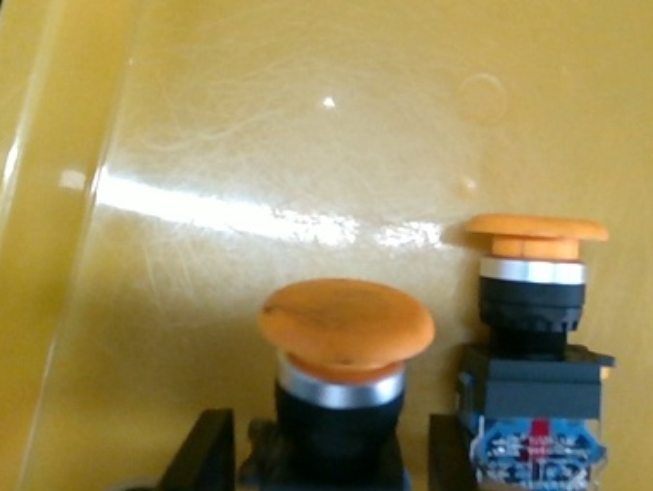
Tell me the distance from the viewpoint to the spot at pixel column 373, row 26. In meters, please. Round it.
0.20 m.

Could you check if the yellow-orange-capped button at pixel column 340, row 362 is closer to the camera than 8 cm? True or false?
False.

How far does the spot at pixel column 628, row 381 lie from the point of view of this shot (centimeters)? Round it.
That's 20 cm.

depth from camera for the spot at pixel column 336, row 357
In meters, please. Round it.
It's roughly 0.14 m from the lens.

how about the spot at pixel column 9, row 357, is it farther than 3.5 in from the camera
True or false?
True.

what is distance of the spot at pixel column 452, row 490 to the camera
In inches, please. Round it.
Its depth is about 5 in.

